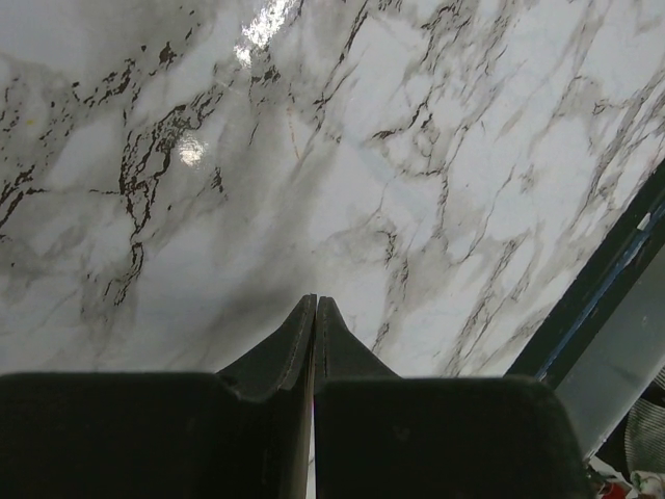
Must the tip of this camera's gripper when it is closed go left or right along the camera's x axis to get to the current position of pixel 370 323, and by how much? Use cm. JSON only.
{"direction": "right", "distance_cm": 2.3}

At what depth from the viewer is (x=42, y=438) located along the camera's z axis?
31 millimetres

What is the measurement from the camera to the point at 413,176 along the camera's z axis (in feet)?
0.55

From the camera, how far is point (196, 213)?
12.5cm

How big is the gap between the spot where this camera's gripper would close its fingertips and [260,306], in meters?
0.02

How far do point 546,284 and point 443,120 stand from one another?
181mm

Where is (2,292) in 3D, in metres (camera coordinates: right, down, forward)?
(-0.087, 0.010, 0.105)

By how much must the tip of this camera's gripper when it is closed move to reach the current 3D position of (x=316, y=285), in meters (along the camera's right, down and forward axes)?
(-0.001, -0.006, 0.016)

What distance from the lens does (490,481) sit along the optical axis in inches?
1.15

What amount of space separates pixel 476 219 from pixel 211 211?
0.447 feet

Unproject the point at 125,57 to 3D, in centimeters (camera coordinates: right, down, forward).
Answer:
(-5.1, -4.8, 9.7)

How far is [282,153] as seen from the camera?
131 millimetres

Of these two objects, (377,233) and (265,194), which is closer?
(265,194)

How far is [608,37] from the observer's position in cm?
20.1

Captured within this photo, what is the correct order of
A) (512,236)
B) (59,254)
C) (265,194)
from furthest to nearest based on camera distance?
(512,236) → (265,194) → (59,254)

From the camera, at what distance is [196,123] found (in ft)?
0.37

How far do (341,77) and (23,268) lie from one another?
0.11 m

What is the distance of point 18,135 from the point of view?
93 millimetres

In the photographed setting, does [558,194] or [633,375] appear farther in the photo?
[633,375]

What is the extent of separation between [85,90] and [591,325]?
429 mm

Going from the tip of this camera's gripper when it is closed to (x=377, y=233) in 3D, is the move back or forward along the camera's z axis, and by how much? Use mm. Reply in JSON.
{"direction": "forward", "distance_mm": 23}

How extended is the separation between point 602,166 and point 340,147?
0.673 feet

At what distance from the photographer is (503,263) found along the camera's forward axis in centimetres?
24.2

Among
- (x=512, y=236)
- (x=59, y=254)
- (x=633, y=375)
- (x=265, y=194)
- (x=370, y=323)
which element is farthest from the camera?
(x=633, y=375)

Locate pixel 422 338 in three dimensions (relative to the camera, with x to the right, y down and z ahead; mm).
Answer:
(49, 47, 229)

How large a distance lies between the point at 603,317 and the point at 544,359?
8.4cm

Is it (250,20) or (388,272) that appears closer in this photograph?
(250,20)
